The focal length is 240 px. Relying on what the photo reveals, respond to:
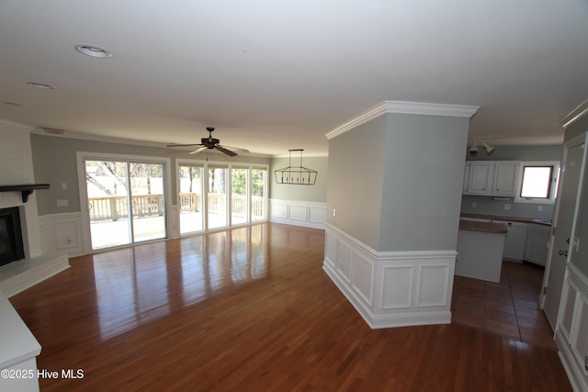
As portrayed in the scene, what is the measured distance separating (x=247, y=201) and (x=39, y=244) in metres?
5.04

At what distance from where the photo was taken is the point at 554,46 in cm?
132

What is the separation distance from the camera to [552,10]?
3.40 feet

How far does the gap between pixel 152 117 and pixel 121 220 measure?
11.8ft

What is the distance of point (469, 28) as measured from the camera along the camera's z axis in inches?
46.6

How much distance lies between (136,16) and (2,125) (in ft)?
14.8

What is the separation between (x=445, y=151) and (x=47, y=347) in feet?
14.7

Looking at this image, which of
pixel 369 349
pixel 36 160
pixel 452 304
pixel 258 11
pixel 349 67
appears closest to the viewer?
pixel 258 11

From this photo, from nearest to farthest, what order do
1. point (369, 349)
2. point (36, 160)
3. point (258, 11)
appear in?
point (258, 11)
point (369, 349)
point (36, 160)

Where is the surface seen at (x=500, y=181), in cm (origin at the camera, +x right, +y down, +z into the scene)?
(433, -31, 514)

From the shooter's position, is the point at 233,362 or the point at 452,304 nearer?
the point at 233,362

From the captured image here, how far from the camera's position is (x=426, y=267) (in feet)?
9.18

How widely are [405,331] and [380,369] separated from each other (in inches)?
27.9

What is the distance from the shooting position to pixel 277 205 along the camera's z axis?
351 inches

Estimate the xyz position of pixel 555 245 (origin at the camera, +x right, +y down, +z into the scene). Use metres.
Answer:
(3.19, 0.60, 2.98)

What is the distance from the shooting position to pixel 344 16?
3.64ft

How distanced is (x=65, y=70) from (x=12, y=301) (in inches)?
133

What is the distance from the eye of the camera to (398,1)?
101cm

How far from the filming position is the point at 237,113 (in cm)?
293

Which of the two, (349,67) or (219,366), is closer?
(349,67)

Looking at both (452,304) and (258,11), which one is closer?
(258,11)

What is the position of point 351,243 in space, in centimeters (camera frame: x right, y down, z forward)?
(80, 67, 341)

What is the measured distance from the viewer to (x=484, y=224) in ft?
14.0
